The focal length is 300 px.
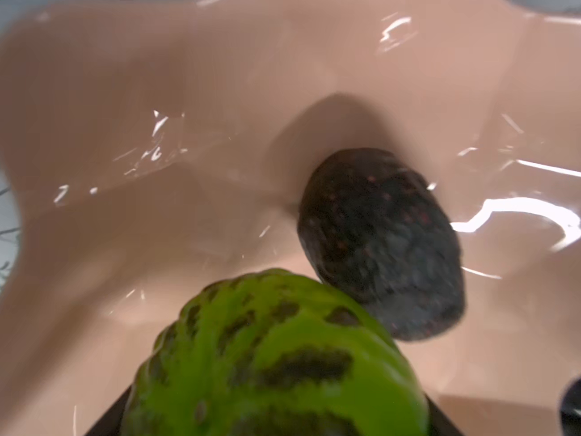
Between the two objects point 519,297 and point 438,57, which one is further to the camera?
point 519,297

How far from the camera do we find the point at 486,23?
9.8 centimetres

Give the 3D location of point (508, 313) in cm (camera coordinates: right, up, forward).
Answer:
(10.1, -4.2, 14.9)

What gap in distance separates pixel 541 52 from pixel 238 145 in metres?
0.11

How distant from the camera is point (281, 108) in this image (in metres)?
0.10

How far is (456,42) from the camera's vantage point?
98 mm

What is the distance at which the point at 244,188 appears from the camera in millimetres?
114

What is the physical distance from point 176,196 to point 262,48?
0.06m

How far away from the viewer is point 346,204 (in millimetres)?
99

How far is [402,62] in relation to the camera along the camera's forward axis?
0.10 m

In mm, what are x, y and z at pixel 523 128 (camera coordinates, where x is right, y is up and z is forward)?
(85, 31, 117)

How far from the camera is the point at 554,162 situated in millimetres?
122

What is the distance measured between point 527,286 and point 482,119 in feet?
0.26

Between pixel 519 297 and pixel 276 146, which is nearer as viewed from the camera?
pixel 276 146

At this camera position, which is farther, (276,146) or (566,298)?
(566,298)

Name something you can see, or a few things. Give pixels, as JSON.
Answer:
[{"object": "bumpy lime-green fruit", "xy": [271, 389]}]

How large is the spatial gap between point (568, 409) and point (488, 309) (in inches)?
3.41

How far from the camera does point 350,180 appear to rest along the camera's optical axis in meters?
0.10
